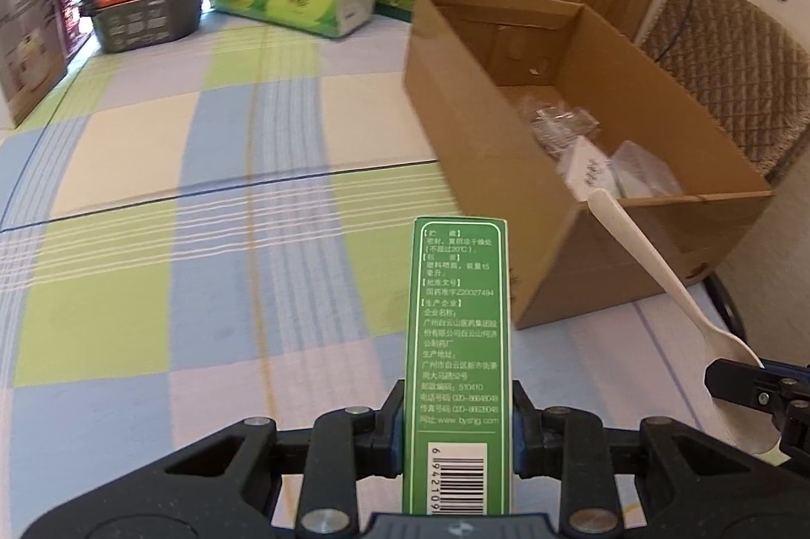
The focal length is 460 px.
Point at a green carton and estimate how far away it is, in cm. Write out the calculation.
Location: (457, 388)
Edges: (407, 366), (509, 366)
Span in pixels = 509 − 407 = 102 px
Real span ≈ 2.8 cm
Depth = focal length × real span ÷ span in pixels = 460 × 2.8 ÷ 102 = 12.6 cm
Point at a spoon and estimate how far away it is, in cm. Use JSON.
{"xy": [753, 430], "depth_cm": 17.9}
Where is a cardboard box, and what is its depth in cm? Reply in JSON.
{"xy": [590, 275], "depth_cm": 30.2}
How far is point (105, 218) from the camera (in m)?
0.318
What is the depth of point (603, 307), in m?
0.359
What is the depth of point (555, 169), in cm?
24.8
